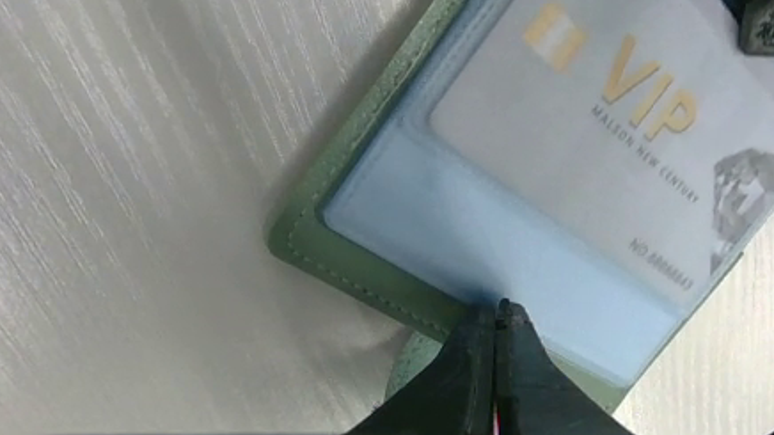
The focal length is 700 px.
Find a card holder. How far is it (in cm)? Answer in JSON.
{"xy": [394, 217], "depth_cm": 13.3}
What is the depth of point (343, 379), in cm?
14.5
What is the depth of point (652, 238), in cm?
15.7
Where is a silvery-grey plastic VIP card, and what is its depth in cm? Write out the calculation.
Pixel: (611, 102)
Edge pixels: (555, 220), (718, 2)
Span in pixels = √((718 − 555)² + (220 − 2)²) = 272 px
Actual span ≈ 5.5 cm
Distance = focal length × actual span ÷ span in pixels = 700 × 5.5 ÷ 272 = 14.2 cm
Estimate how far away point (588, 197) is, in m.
0.146
